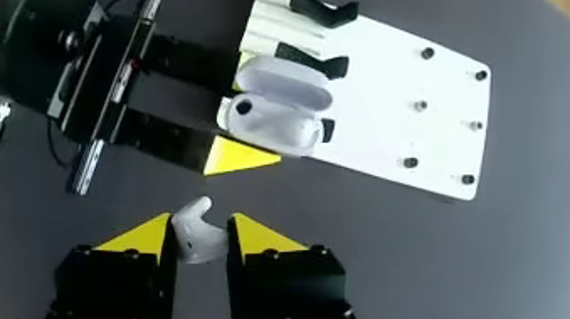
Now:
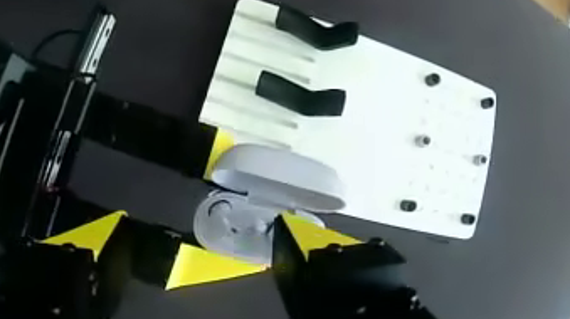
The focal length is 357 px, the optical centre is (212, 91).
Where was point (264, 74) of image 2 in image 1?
[281, 45]
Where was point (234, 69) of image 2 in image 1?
[256, 44]
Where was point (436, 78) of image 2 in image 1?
[430, 52]
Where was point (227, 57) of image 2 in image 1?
[250, 35]
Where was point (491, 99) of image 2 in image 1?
[485, 73]
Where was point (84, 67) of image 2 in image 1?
[146, 15]
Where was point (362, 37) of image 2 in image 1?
[362, 16]
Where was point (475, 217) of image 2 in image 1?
[474, 178]
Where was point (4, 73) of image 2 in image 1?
[90, 14]
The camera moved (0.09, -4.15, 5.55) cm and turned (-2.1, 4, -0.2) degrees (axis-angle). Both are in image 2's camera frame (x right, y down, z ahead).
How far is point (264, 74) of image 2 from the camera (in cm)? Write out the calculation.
In image 1: (281, 45)
Lens distortion: small
With the camera's turn undone = (281, 45) rotated by (2.1, -4, 0.2) degrees = (256, 32)
Shift in y = 32 - 74 = -42 px
Pixels from centre = 32 - 91 = -59 px
Depth = (focal length × move down - pixels from centre × move ahead) / shift = (357 × (-4.15) - (-59) × 5.55) / (-42) = (-1481.55 - (-327.45)) / (-42) = -1154.1 / (-42) = 27.5 cm
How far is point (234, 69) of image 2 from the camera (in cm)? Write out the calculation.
In image 1: (256, 44)
Lens distortion: small
With the camera's turn undone = (256, 44) rotated by (2.1, -4, 0.2) degrees = (231, 31)
Shift in y = 31 - 69 = -38 px
Pixels from centre = 31 - 91 = -60 px
Depth = (focal length × move down - pixels from centre × move ahead) / shift = (357 × (-4.15) - (-60) × 5.55) / (-38) = (-1481.55 - (-333)) / (-38) = -1148.55 / (-38) = 30.2 cm
